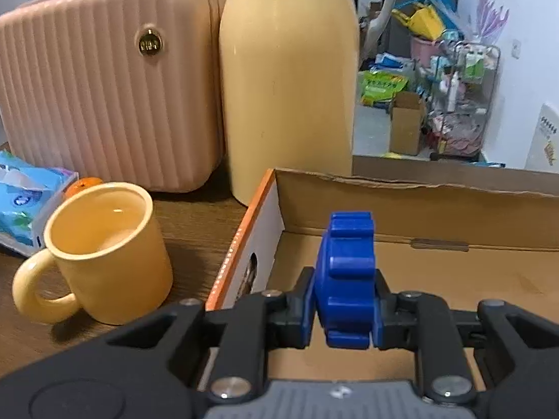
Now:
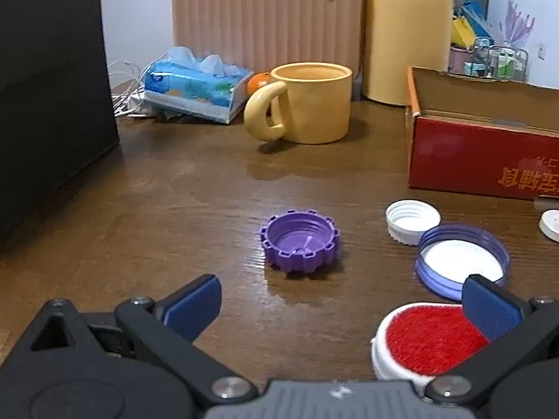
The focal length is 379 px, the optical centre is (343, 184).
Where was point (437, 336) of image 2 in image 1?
out of view
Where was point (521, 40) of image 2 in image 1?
[493, 34]
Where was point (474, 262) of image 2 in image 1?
out of view
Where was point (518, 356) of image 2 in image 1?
on the gripper
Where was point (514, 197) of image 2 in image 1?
out of view
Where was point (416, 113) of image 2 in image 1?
hidden
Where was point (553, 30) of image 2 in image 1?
[530, 26]
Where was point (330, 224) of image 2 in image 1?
out of view
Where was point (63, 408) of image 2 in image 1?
on the gripper
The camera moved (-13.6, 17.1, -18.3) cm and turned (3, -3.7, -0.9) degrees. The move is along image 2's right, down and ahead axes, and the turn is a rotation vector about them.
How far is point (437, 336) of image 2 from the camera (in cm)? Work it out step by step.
Match in image 1: out of view, so can't triangulate
Depth ≈ 17.6 cm
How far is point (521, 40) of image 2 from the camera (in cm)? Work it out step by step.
Match in image 1: (493, 34)
Lens distortion: too large to triangulate
Depth ≈ 203.2 cm
